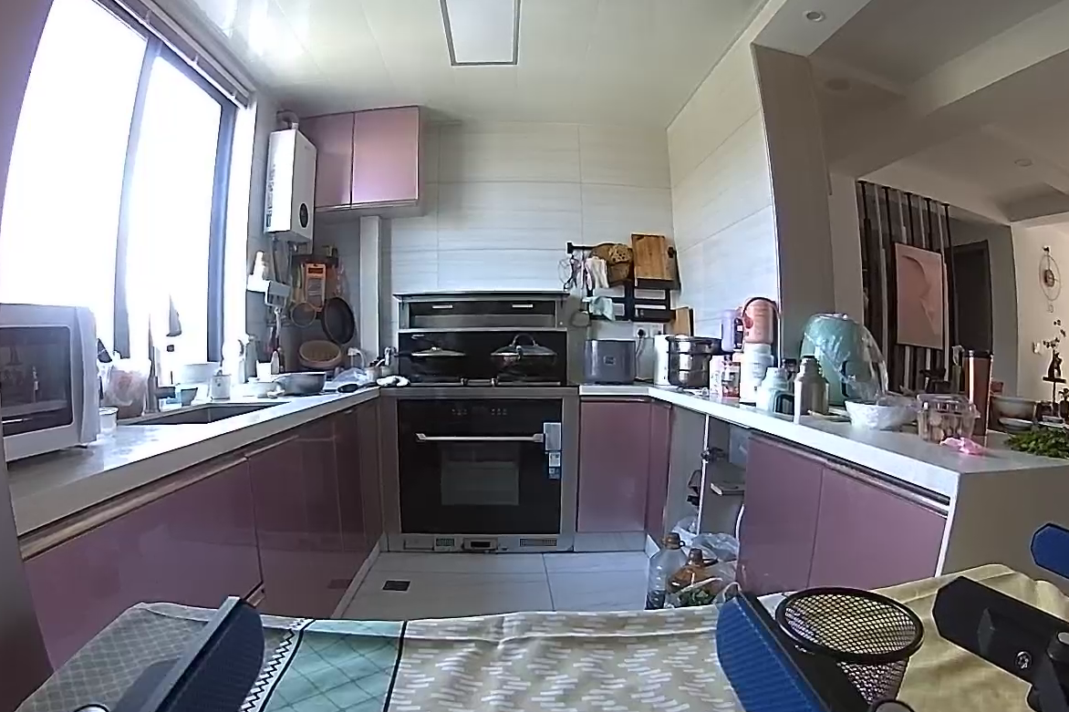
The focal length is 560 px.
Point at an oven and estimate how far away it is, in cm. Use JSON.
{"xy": [481, 461], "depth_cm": 264.9}
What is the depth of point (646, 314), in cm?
305.3
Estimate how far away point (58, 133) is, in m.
1.096
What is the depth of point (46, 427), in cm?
72.7
